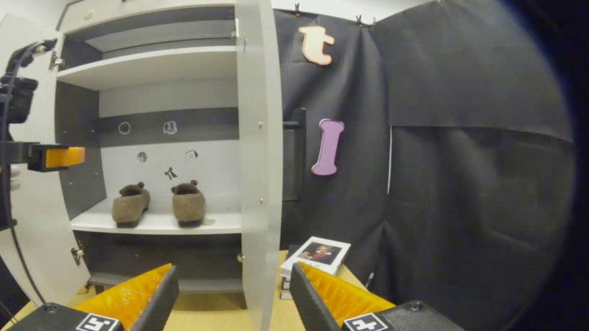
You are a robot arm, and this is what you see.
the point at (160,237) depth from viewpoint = 66.4 cm
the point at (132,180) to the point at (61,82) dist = 45.3 cm
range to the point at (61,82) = 31.0 cm
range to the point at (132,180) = 63.0 cm
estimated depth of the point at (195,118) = 68.7 cm
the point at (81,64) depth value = 37.8 cm
